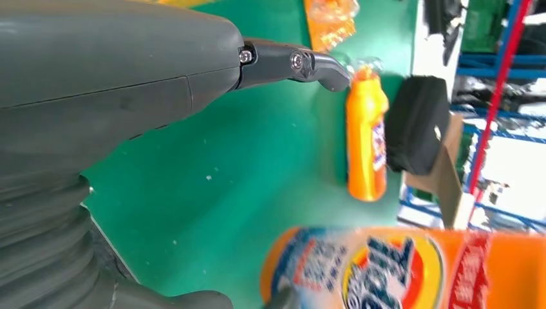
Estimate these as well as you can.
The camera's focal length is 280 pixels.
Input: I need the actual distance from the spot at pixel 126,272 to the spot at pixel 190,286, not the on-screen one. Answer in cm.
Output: 9.1 cm
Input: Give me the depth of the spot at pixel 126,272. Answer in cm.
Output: 27.0 cm
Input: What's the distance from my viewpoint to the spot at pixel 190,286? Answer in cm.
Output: 33.6 cm
